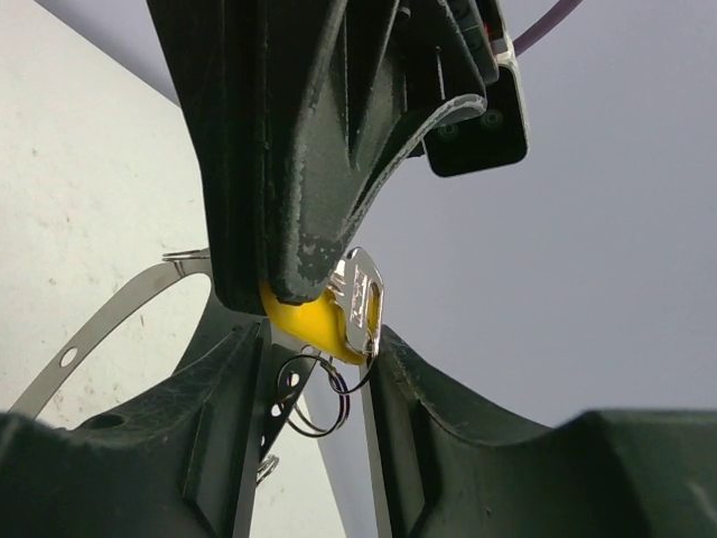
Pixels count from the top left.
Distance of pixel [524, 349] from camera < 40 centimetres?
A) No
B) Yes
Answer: A
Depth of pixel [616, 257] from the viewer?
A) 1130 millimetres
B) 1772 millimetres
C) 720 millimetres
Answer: C
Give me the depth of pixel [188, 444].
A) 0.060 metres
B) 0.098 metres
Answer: A
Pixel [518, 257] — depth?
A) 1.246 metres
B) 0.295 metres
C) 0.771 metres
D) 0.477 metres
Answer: C
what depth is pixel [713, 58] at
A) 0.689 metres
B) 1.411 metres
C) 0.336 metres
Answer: A
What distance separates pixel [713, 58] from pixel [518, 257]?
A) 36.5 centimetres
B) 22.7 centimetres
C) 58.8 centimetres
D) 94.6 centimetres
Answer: A
